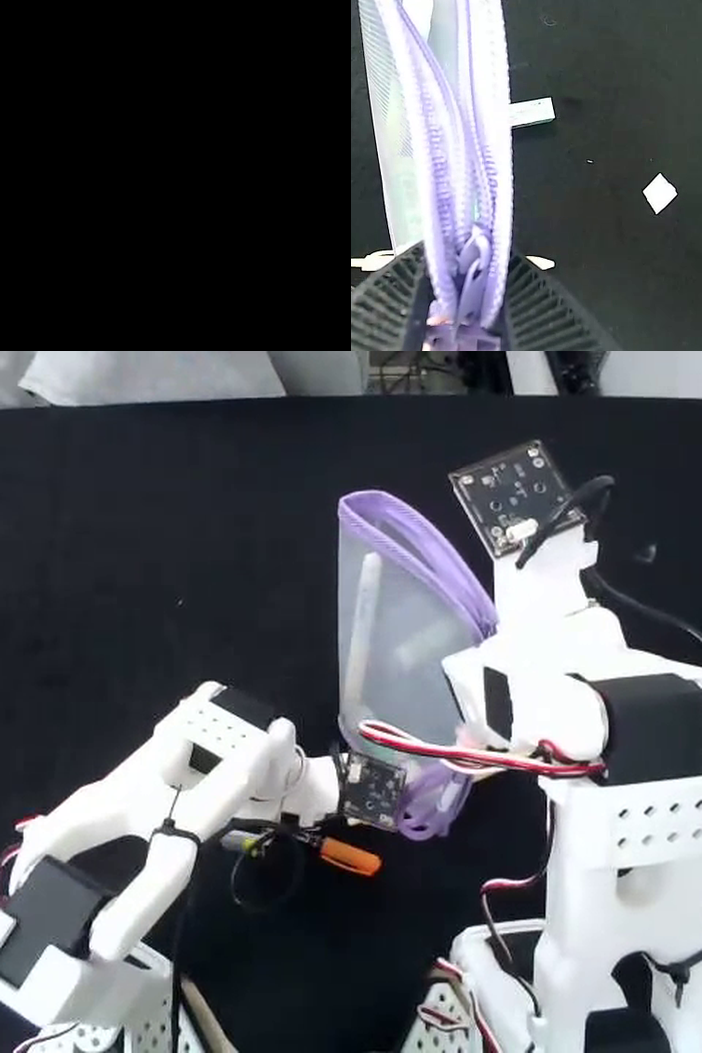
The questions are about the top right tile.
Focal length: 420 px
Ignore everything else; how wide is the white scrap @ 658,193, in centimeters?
2
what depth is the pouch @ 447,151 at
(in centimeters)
11
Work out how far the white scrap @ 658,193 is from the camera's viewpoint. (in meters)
0.32
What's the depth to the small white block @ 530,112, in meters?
0.30
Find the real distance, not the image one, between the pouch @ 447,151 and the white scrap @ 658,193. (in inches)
10
